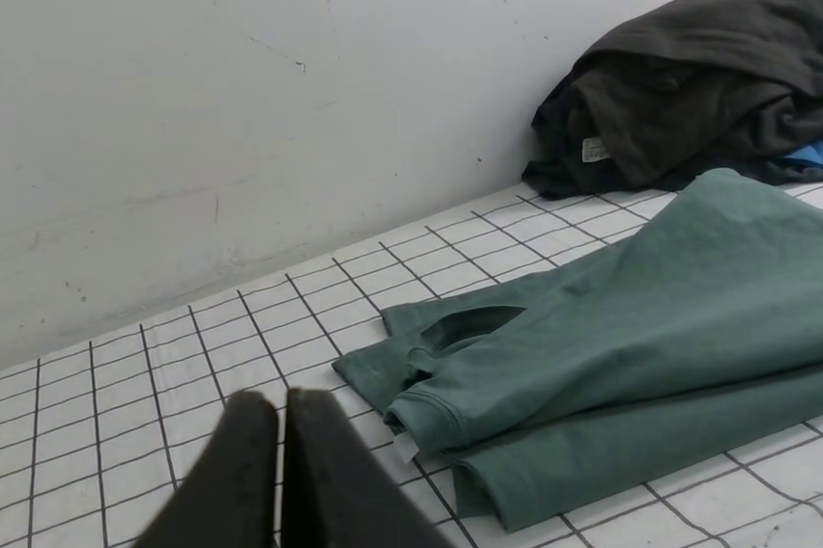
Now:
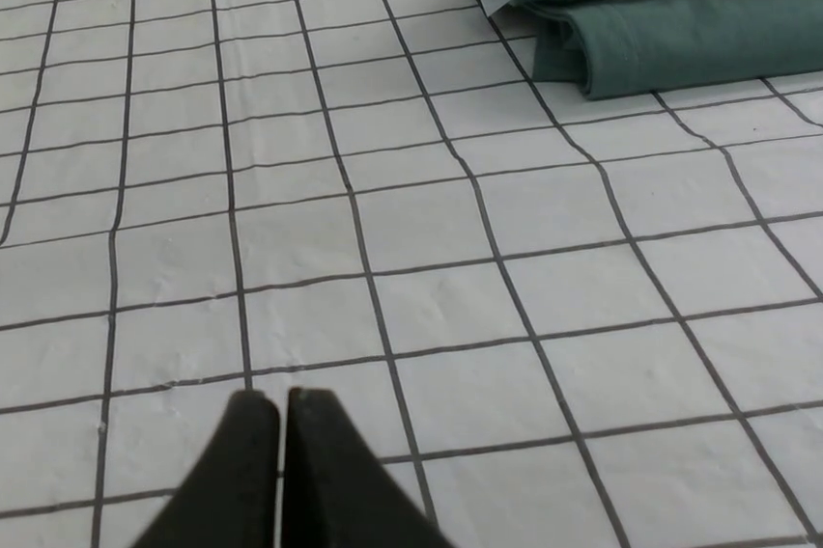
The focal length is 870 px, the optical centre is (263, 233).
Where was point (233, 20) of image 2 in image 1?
hidden
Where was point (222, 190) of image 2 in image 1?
out of view
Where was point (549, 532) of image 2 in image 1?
out of view
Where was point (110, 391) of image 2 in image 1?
out of view
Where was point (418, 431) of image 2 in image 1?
out of view
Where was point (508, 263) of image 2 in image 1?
out of view
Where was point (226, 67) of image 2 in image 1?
hidden
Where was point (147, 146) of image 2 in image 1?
out of view
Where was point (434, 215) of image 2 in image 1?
out of view
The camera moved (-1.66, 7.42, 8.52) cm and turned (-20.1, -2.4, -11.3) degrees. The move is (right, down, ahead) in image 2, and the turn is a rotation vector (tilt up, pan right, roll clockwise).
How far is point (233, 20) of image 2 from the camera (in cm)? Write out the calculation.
Match in image 1: hidden, so can't triangulate
Depth ≈ 48.7 cm
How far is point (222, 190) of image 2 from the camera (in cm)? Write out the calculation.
Match in image 1: out of view, so can't triangulate
Depth ≈ 37.0 cm
